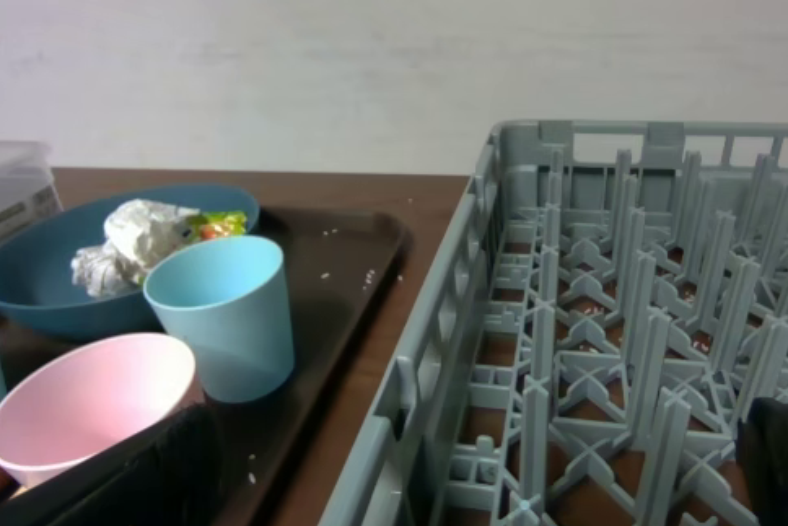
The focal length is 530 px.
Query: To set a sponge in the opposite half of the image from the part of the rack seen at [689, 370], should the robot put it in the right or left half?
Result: left
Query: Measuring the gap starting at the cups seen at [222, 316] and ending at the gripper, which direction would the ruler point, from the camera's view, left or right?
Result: right
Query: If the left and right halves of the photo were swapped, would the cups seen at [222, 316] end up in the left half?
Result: no
